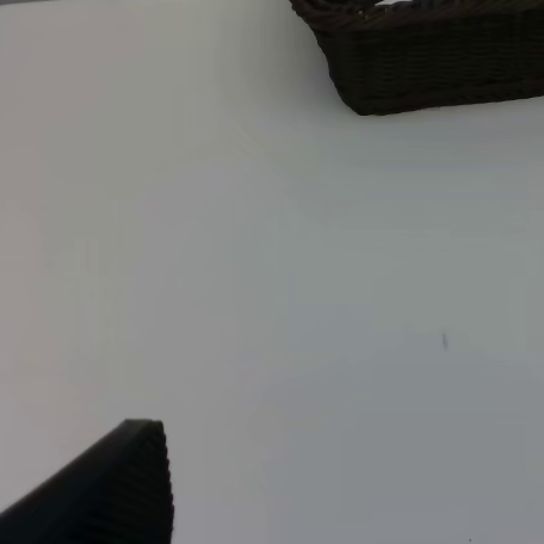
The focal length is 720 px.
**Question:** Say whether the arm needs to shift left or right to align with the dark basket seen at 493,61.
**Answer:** Right.

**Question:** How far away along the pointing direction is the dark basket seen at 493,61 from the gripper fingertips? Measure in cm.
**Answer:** 37.3 cm.

